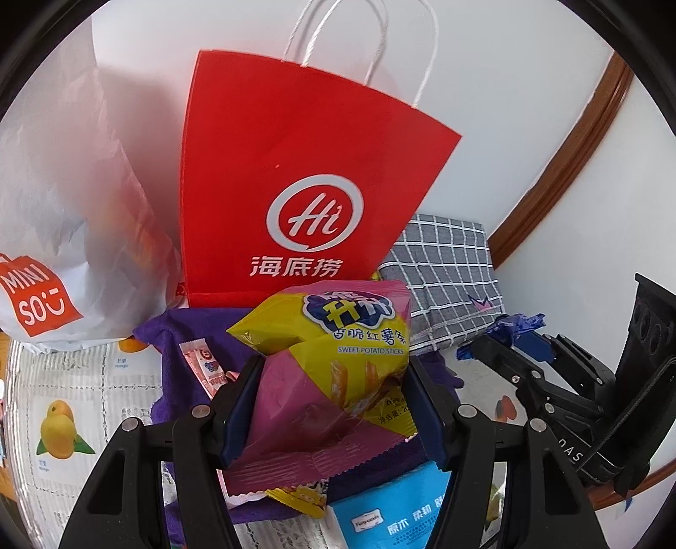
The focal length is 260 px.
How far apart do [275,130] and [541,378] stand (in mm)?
222

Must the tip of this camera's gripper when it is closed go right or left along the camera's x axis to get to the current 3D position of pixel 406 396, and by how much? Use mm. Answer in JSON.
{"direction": "right", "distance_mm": 32}

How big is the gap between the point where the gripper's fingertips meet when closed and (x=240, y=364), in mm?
167

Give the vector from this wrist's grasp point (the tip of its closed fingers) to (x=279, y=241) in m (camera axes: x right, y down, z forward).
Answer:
(-0.048, -0.081, 0.094)

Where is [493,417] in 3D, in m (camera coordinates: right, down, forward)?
(0.265, 0.205, 0.335)

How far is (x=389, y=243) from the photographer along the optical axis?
28.3cm

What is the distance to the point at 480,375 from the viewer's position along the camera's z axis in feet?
1.275

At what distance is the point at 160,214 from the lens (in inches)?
9.89

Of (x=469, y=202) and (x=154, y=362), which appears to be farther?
(x=469, y=202)

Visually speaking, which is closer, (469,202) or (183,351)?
(183,351)

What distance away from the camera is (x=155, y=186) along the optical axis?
0.729 ft

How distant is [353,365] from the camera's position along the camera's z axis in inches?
3.75

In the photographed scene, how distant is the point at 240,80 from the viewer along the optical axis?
10.4 cm

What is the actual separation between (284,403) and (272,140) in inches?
6.04

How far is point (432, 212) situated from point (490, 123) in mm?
207

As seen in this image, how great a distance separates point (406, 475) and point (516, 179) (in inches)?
23.34

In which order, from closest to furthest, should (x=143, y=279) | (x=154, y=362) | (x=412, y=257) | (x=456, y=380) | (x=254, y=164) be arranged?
1. (x=254, y=164)
2. (x=143, y=279)
3. (x=154, y=362)
4. (x=456, y=380)
5. (x=412, y=257)

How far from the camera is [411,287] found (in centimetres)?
35.3

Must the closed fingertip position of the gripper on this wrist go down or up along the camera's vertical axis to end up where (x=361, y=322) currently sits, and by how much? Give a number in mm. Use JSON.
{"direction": "up", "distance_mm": 23}

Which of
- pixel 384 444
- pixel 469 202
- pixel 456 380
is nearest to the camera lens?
pixel 384 444

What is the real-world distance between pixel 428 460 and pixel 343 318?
22.5 centimetres

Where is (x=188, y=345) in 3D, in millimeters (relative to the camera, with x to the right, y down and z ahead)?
(-134, 48, 210)

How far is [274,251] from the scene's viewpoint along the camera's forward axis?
0.232 meters

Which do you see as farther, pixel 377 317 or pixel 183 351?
pixel 183 351

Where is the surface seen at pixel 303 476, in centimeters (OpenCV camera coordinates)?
(-1.3, 8.0, 9.3)

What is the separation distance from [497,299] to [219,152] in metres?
0.564

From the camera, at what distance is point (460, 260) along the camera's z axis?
467mm
